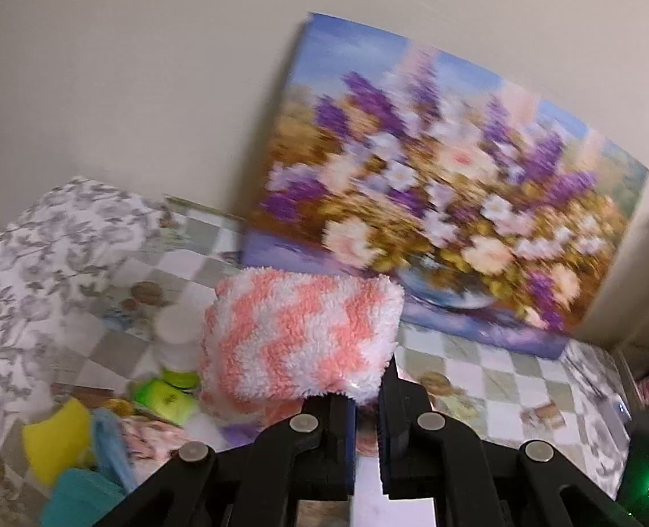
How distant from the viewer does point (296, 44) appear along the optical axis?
44.0 centimetres

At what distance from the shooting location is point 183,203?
56.0 cm

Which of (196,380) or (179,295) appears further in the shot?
(179,295)

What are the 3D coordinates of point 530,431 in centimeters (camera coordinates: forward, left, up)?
(41.2, -29.8, -25.1)

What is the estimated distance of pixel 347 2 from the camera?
1.273 feet

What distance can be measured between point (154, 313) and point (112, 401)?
0.15m

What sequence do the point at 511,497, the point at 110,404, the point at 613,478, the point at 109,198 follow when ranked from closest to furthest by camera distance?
1. the point at 511,497
2. the point at 110,404
3. the point at 613,478
4. the point at 109,198

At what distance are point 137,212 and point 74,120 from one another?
0.940 ft

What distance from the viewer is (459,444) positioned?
6.5 centimetres

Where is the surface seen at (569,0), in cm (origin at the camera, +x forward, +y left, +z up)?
(30.1, -33.6, 38.2)

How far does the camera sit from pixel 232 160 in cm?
57.0

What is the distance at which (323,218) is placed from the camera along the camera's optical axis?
49.3 centimetres

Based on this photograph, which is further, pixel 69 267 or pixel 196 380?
pixel 69 267

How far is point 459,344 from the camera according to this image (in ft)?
1.71

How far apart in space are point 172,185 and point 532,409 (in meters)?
0.74

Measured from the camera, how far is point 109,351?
1.233 feet

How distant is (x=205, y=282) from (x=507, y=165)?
46.9cm

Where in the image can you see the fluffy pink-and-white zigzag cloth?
[299, 335]
